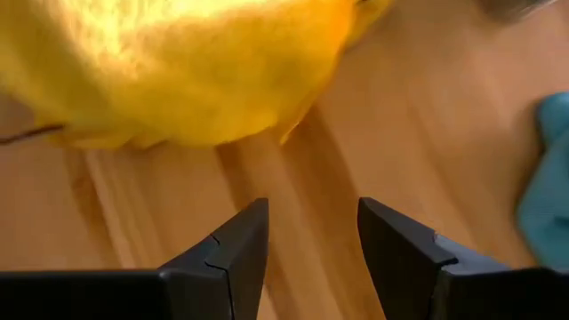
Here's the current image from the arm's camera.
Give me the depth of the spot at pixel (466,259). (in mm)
Maybe 62 mm.
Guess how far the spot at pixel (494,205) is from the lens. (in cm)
22.2 cm, roughly.
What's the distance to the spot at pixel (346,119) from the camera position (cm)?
The camera is 22.3 cm from the spot at pixel (346,119).
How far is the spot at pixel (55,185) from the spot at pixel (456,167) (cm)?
Just about 29.9 cm.
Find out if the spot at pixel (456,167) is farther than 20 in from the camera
No.
